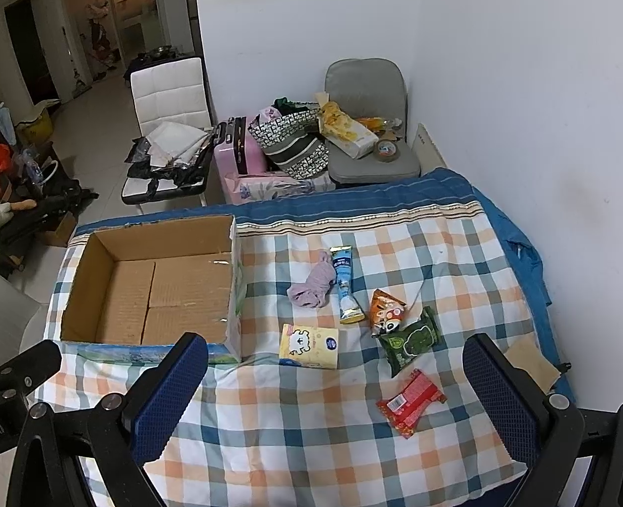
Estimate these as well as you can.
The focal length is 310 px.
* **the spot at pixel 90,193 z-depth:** 1743mm
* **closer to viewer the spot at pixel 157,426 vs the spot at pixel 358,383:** the spot at pixel 157,426
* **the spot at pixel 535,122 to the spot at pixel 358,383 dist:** 673mm
